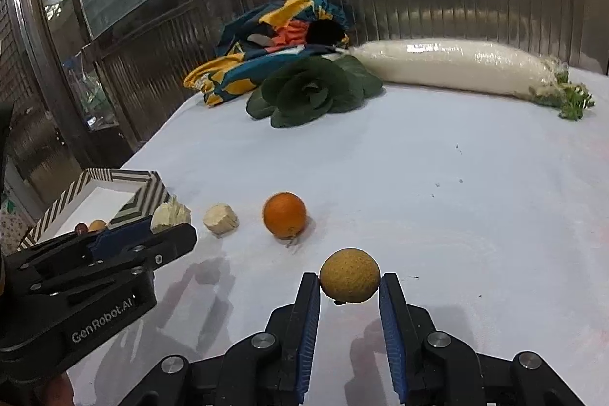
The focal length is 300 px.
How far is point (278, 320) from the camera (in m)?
0.090
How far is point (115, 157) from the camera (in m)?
1.403
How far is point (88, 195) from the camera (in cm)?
34.4
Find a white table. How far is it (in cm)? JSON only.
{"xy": [488, 202], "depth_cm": 21.1}
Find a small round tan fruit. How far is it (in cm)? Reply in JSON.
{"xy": [350, 275], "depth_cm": 11.6}
